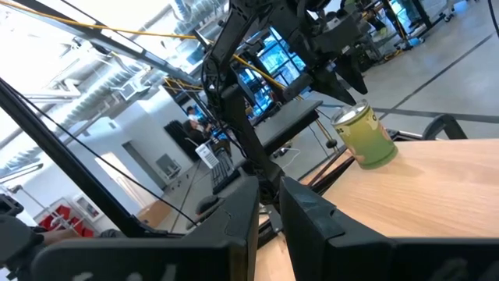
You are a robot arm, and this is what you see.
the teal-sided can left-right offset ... Right 17.0 cm.
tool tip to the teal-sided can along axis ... 29.1 cm.
